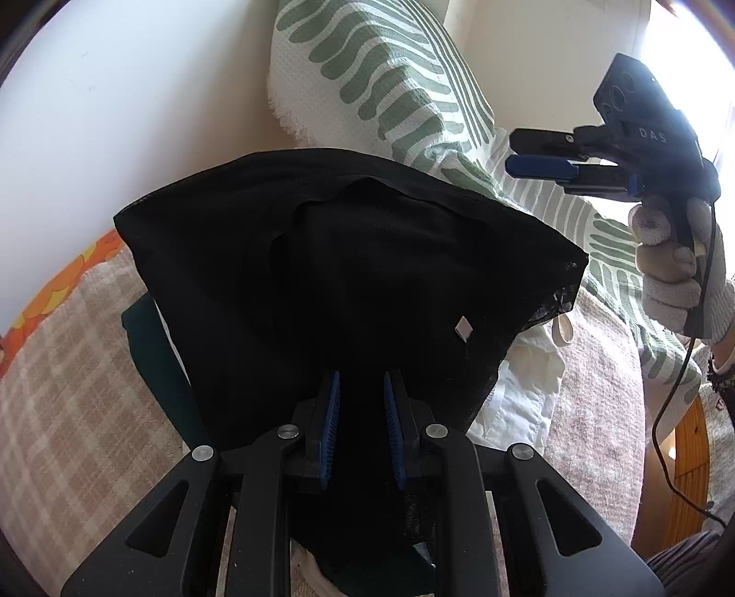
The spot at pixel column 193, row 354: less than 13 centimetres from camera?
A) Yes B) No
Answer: A
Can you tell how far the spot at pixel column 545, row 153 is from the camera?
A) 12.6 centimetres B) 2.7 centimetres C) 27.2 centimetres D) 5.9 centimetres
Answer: A
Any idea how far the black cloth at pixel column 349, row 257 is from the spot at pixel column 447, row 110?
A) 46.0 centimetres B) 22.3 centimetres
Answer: A
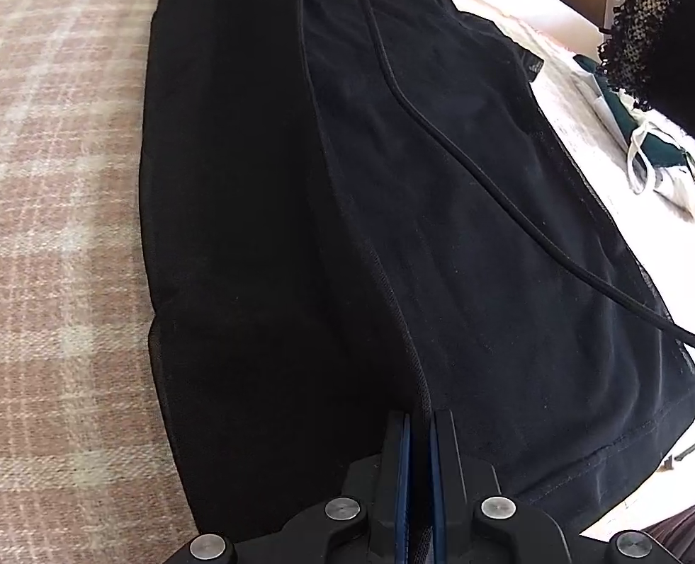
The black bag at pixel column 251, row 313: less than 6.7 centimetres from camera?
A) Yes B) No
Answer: B
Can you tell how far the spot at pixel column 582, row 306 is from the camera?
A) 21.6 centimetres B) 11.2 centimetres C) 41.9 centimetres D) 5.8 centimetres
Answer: A
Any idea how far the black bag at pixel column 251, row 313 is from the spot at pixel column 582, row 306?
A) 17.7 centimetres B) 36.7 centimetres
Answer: A
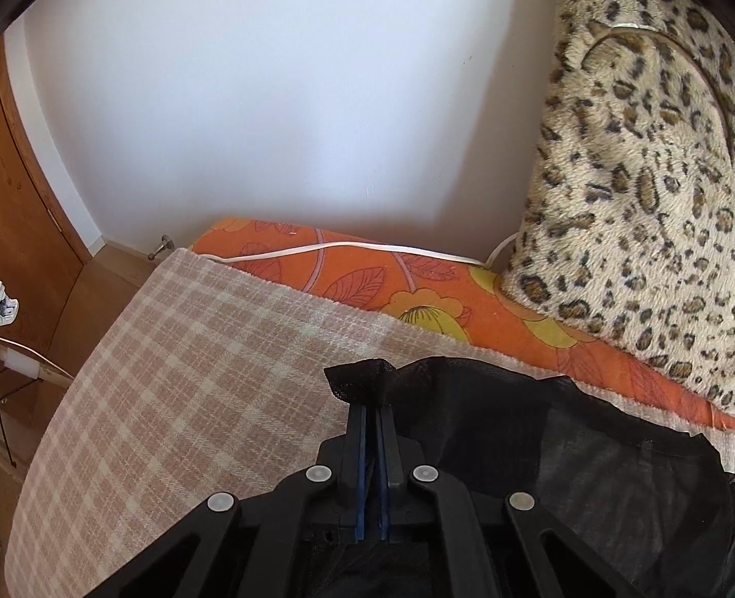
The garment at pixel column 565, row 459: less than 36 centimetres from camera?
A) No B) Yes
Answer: B
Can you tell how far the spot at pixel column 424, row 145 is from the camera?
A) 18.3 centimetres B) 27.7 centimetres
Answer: B
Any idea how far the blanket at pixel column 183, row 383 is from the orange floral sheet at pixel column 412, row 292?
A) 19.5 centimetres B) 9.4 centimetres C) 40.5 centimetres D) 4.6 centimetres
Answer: A
